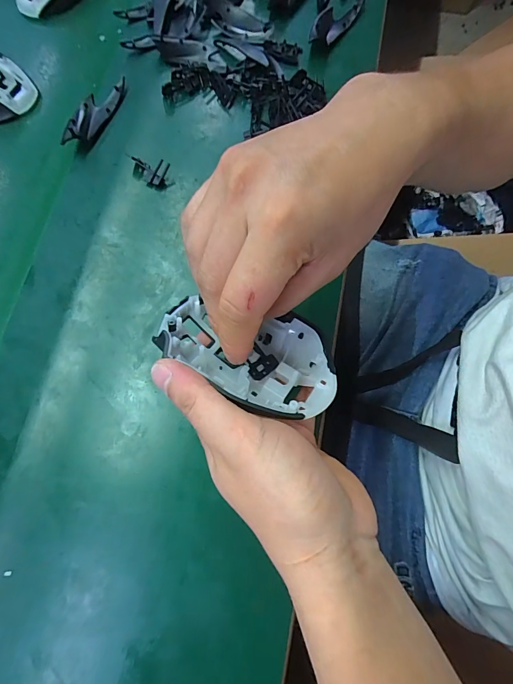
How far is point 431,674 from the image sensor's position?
0.542ft

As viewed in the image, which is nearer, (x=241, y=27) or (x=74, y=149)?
(x=74, y=149)

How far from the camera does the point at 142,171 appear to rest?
37.3 cm

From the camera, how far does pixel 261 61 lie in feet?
1.283

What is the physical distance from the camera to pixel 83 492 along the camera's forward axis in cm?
29.6

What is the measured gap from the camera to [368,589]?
16.3 cm

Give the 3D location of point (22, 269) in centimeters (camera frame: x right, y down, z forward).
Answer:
(-22.5, -7.0, 34.5)

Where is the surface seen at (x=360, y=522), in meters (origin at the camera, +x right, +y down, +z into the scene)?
(0.052, 0.091, 0.181)

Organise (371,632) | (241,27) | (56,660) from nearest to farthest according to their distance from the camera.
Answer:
(371,632), (56,660), (241,27)

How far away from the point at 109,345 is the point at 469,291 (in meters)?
0.381

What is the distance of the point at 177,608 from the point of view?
27.4 cm

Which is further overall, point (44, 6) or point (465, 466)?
point (44, 6)

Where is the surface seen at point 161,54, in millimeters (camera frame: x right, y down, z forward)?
(-106, -322, 402)

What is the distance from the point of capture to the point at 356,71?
41.5cm

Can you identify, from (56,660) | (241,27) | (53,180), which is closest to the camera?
(56,660)

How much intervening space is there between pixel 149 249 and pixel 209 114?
6.87 inches

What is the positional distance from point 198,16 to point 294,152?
0.382 m

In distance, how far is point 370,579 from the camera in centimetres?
16.6

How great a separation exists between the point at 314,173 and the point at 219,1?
1.346ft

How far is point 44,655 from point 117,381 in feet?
0.675

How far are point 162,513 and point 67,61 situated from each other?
496mm

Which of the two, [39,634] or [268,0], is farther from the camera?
[268,0]

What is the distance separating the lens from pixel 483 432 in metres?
0.287
